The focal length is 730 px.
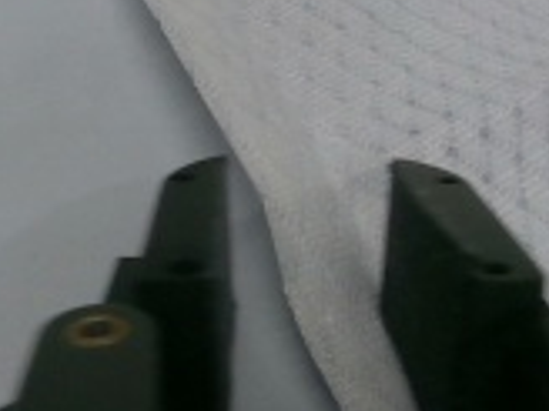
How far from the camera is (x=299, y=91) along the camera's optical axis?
0.370 ft

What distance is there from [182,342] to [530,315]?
35 mm

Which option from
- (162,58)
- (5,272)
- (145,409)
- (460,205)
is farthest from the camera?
(162,58)

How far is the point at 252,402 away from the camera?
102mm

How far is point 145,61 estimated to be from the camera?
12.8 centimetres

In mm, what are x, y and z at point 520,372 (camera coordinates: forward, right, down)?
(73, 25, 17)

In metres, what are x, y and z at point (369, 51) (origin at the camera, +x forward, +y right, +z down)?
(0.118, 0.015, -0.025)

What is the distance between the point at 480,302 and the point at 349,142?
0.041m

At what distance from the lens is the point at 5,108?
4.75 inches

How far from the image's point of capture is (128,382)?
0.064 meters

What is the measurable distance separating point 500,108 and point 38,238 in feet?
0.239

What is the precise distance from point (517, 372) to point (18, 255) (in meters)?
0.073

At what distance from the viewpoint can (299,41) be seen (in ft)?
0.421

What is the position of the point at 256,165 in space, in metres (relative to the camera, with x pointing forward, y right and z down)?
(0.104, -0.003, -0.006)

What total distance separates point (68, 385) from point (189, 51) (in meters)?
0.076

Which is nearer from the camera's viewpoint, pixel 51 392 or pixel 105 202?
pixel 51 392

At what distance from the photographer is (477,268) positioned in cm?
7.3

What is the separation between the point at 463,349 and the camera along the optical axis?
0.239 feet

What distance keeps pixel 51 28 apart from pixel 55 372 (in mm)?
82

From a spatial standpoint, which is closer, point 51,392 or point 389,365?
point 51,392

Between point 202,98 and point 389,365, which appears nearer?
point 389,365

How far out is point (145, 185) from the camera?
0.116 m

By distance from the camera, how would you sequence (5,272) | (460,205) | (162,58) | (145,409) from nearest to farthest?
(145,409)
(460,205)
(5,272)
(162,58)
